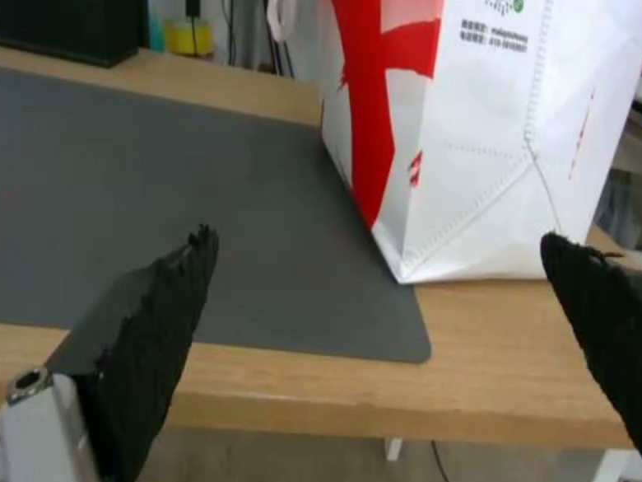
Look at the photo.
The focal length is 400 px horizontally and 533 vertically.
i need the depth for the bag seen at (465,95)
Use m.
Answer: 0.310 meters
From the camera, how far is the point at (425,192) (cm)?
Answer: 33.7 centimeters
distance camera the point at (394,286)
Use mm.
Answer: 384 millimeters
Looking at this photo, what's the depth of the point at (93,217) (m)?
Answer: 0.392 meters
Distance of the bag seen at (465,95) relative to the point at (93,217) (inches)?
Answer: 13.6 inches
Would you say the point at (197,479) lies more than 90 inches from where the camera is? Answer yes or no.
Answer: no
